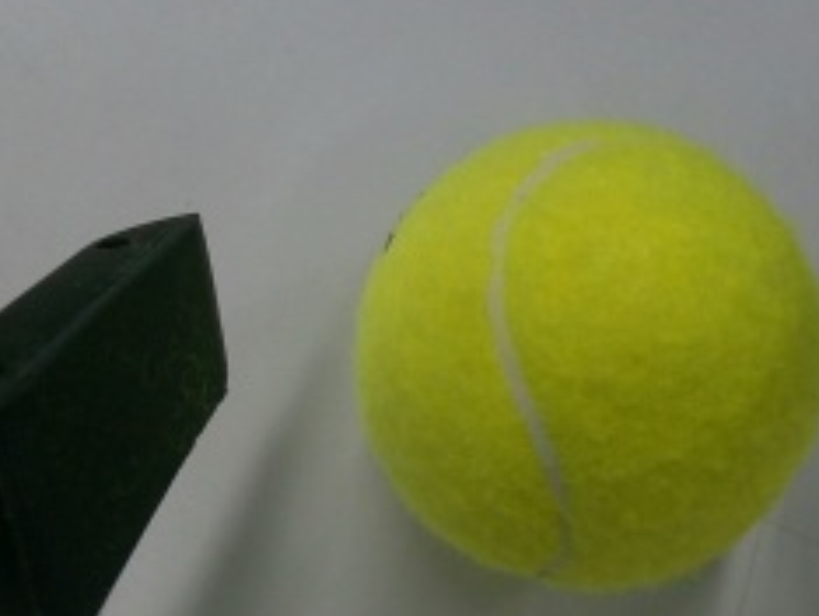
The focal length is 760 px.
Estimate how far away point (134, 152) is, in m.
0.149
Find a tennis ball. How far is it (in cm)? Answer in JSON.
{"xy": [589, 355], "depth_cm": 8.2}
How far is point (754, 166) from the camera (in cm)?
17.9
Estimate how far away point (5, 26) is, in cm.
15.5
